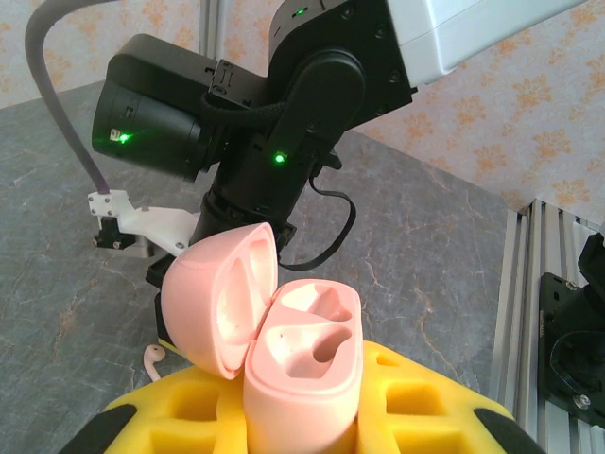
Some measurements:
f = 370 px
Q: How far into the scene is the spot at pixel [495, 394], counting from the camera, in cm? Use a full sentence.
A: Seen from the camera, the spot at pixel [495, 394] lies at a depth of 35 cm.
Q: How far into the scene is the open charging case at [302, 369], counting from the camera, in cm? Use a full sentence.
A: Seen from the camera, the open charging case at [302, 369] lies at a depth of 7 cm.
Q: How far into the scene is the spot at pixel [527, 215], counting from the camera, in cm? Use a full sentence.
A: Seen from the camera, the spot at pixel [527, 215] lies at a depth of 65 cm.
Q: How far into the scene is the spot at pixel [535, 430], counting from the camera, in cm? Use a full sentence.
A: Seen from the camera, the spot at pixel [535, 430] lies at a depth of 34 cm.
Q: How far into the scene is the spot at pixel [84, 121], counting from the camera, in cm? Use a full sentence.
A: Seen from the camera, the spot at pixel [84, 121] lies at a depth of 54 cm.
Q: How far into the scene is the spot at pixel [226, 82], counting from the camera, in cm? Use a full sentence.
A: Seen from the camera, the spot at pixel [226, 82] lies at a depth of 20 cm.
